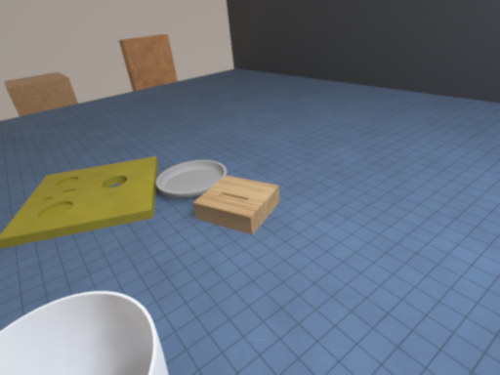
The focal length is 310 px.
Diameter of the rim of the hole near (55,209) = 0.040 meters
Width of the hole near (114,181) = 0.035 meters
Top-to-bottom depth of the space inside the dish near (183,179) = 0.011 meters
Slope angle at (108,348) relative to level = 84°
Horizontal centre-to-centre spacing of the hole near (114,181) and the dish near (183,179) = 0.112 meters
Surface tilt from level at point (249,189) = 0°
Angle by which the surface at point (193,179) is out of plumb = 90°
